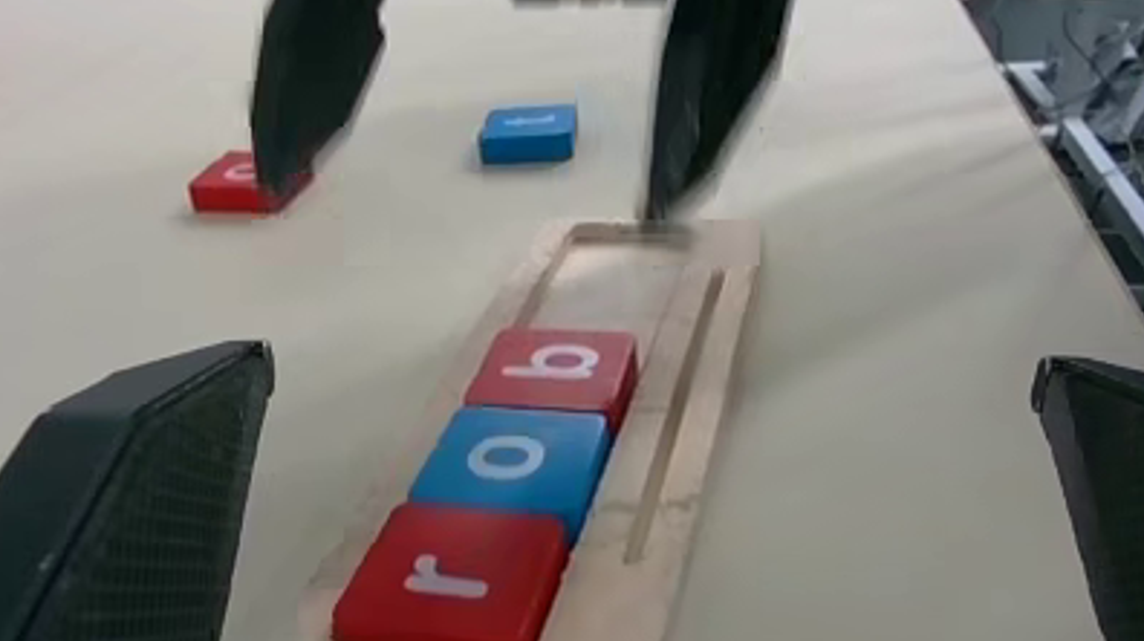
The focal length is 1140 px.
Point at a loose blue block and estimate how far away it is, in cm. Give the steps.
Position in the image: (524, 137)
Edges: (477, 138), (575, 133)
Size in pixels = √((575 - 477)² + (138 - 133)²) = 98 px
Physical size ≈ 3.1 cm
Distance from the camera = focal length × physical size / size in pixels = 1140 × 3.1 / 98 = 36.1 cm
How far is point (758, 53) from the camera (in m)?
0.20
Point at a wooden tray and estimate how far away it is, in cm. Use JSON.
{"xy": [706, 376], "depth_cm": 22.5}
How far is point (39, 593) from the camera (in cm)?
6.1
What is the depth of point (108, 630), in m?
0.07
